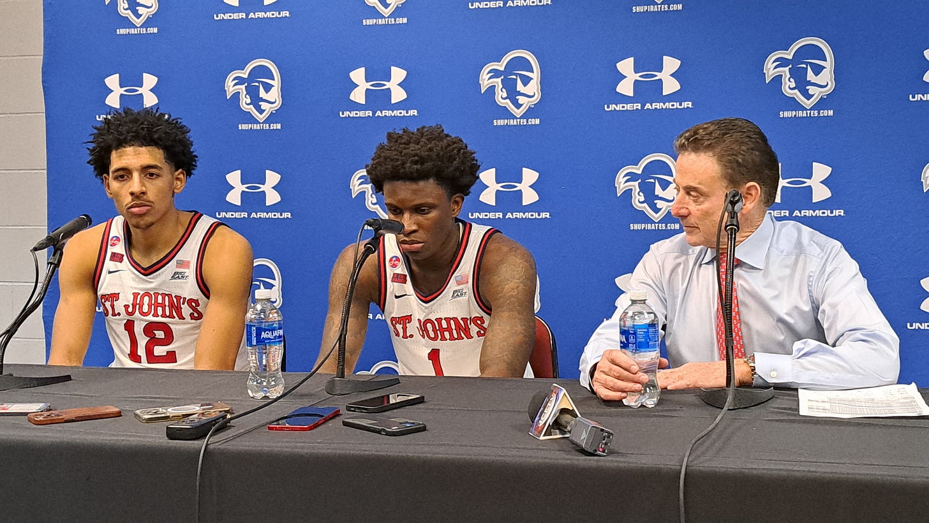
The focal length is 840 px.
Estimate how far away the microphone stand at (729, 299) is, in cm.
141.4
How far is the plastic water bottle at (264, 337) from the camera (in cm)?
163.1
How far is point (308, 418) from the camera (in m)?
1.329
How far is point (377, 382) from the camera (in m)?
1.645
